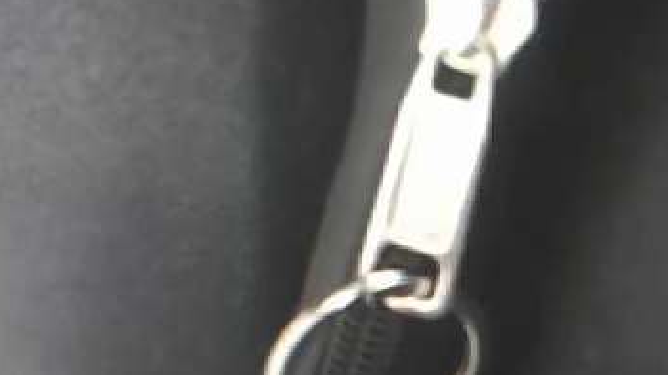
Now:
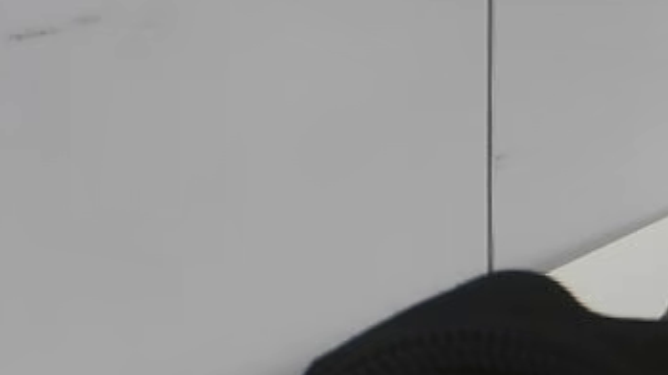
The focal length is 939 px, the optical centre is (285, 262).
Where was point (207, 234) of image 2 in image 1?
out of view
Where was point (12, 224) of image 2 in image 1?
out of view
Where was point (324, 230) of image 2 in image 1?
out of view
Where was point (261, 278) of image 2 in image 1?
out of view
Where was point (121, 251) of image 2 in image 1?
out of view
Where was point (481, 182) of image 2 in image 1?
out of view
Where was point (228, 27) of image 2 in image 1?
out of view
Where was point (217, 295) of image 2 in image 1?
out of view
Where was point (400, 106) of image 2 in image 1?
out of view
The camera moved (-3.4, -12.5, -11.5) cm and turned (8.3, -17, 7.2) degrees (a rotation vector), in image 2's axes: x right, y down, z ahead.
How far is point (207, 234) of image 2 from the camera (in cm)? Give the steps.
Match in image 1: out of view, so can't triangulate
Depth by eye: about 46.6 cm
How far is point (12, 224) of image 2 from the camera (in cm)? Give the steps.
Match in image 1: out of view, so can't triangulate
Depth by eye: about 40.6 cm
